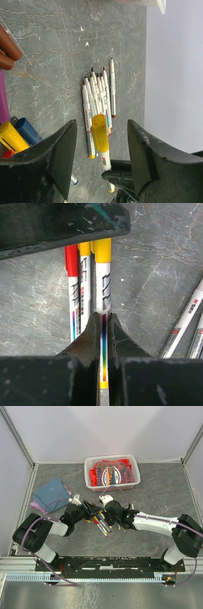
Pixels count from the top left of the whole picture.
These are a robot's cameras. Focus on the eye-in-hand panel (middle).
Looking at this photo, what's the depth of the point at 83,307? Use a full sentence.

In this image, the depth of the point at 83,307 is roughly 209 mm.

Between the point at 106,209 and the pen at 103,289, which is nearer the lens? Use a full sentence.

Measured from the camera, the closer of the pen at 103,289 and the point at 106,209 is the point at 106,209.

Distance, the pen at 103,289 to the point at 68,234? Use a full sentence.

The straight-line distance between the pen at 103,289 and the point at 68,234 is 52 mm.

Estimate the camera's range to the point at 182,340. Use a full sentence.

The camera is separated from the point at 182,340 by 210 mm.

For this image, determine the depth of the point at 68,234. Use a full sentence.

The distance from the camera to the point at 68,234 is 92 mm.

